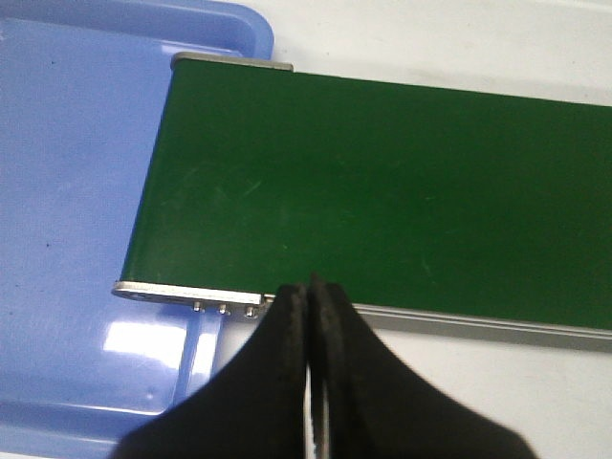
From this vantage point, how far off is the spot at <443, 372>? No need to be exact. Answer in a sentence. Its depth is about 305 millimetres.
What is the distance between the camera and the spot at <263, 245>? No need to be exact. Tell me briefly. Looks like 262 millimetres.
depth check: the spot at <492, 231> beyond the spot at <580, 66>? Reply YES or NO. NO
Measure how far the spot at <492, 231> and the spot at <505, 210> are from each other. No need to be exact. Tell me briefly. Looks like 17 millimetres.
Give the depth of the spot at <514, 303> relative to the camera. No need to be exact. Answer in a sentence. It's roughly 259 millimetres from the lens.
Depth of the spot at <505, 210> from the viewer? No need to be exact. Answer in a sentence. Its depth is about 282 millimetres.
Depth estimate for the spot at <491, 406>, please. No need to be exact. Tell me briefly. Close to 299 millimetres.
